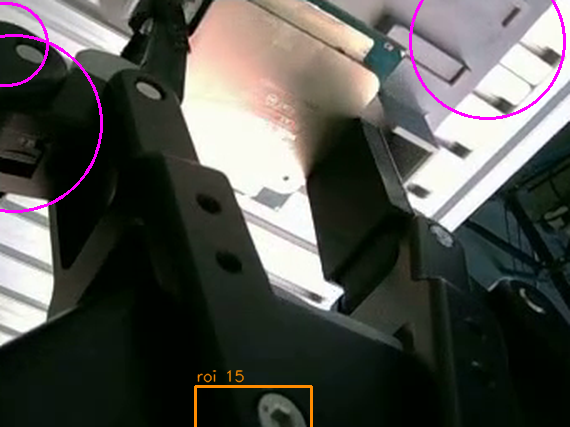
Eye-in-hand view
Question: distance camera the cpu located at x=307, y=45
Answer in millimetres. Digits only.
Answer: 145

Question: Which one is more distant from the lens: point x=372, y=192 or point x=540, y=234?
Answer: point x=540, y=234

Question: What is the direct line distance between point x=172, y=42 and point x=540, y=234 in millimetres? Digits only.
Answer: 1258

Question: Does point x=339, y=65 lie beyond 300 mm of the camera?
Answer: No.

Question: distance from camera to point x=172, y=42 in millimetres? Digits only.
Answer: 136

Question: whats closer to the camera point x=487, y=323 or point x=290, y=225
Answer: point x=487, y=323

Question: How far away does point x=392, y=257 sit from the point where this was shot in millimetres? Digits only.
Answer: 131

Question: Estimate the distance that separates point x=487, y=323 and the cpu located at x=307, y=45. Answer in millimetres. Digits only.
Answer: 71

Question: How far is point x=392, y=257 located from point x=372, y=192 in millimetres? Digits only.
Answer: 19

